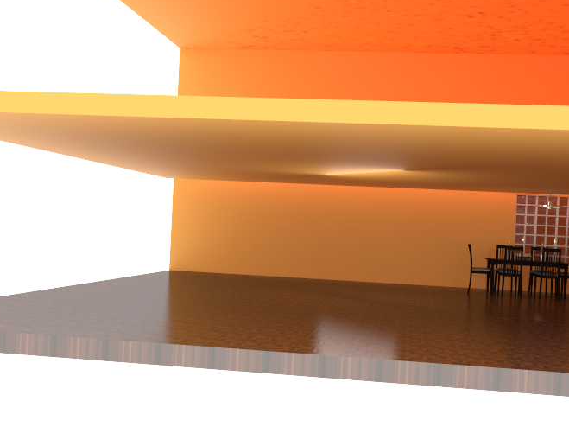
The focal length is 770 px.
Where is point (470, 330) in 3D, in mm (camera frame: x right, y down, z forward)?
(1832, 1155, 7482)

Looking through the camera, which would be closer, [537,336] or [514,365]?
[514,365]

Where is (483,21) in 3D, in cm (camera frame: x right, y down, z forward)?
(301, -291, 1164)

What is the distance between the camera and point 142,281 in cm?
1161

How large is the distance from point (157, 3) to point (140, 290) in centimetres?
448

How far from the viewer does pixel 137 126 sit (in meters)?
6.53

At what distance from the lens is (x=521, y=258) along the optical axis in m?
11.9

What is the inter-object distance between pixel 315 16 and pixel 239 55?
2.82 metres

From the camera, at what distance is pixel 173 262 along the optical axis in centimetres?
1453

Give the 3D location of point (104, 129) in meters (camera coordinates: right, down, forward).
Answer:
(-1.60, -0.74, 6.86)

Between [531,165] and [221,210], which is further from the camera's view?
[221,210]

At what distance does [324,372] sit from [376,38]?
8.59 m

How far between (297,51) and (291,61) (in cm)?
22

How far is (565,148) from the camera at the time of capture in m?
6.45

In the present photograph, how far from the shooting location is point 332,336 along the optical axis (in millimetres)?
6608

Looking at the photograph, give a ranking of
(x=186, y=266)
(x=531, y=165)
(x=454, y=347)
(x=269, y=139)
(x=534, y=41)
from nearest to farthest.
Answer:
(x=454, y=347) → (x=269, y=139) → (x=531, y=165) → (x=534, y=41) → (x=186, y=266)

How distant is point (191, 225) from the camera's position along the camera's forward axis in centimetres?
1449

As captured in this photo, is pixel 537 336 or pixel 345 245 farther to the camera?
pixel 345 245

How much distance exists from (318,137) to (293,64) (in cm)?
789

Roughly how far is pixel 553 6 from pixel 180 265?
7892 mm

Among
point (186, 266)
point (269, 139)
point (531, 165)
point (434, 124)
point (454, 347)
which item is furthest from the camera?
point (186, 266)

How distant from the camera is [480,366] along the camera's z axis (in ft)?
17.9

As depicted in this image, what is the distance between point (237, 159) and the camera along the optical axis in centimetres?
930
